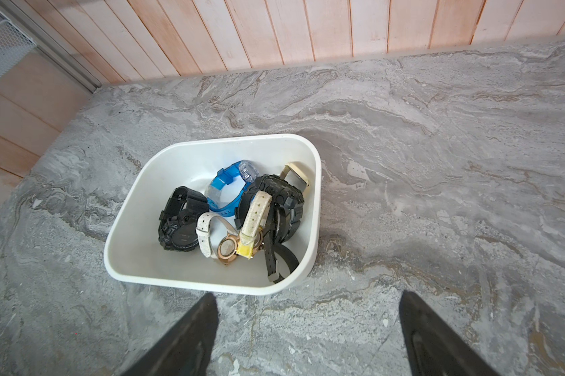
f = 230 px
(1) To move the chunky black watch at (187,205) away from the middle of the image, do I slide it left or right?
Solution: Left
(2) If a curtain were drawn across the photo starting from the right edge, would the white storage box at (187,164) be hidden before the centre is?
Solution: No
(3) Should a hand pushing the blue watch at (242,168) toward the gripper rest on its right side, camera's view?
Solution: No
